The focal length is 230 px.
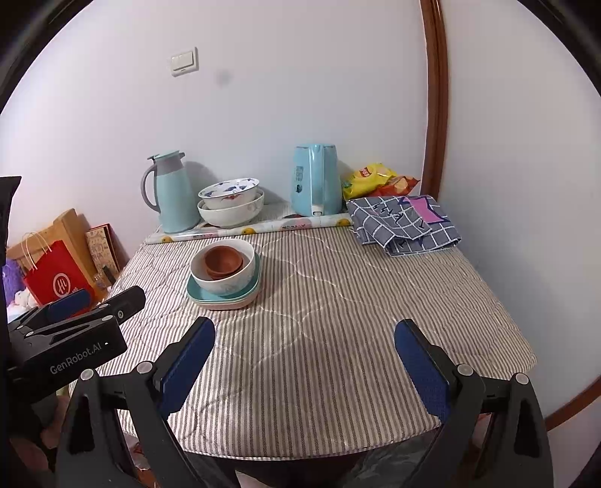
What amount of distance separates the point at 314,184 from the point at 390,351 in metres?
0.396

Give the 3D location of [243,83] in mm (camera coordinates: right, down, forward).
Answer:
(-184, -516, 530)

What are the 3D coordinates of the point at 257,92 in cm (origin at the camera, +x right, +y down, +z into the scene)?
(-14.1, -48.8, 55.5)

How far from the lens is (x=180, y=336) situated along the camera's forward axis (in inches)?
13.43

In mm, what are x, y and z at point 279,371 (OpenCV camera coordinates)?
(-37, 165, 301)

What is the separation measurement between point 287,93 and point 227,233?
0.454 metres

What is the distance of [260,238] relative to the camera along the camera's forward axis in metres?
0.582

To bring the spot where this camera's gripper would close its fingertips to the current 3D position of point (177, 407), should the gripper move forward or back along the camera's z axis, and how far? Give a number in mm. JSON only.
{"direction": "back", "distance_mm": 63}

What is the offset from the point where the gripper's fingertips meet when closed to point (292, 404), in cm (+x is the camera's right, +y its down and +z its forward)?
(-1.9, 15.9, 13.1)

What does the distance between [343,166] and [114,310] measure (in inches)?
29.07

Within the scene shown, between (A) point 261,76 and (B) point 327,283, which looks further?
(A) point 261,76

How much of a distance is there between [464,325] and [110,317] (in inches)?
18.43

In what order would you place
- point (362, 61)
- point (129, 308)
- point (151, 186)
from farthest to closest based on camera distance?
1. point (151, 186)
2. point (362, 61)
3. point (129, 308)

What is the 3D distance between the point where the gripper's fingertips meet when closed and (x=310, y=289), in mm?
306

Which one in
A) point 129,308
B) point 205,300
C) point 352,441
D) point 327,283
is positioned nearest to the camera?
point 129,308

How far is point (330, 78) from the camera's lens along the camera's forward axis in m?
0.548

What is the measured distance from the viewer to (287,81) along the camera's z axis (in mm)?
544

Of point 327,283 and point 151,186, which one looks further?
point 151,186

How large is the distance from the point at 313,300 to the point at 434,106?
2.423ft

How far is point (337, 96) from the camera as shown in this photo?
58.5 cm

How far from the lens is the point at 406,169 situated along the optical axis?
74.0 centimetres

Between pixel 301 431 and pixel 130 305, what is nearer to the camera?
pixel 130 305

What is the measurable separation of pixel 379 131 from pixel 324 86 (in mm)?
233

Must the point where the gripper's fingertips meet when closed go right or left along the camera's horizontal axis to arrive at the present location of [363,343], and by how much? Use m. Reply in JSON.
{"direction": "right", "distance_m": 0.089}

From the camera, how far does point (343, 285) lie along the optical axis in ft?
1.438

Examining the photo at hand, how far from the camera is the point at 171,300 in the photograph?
41.4 centimetres

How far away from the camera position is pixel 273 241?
1.857 ft
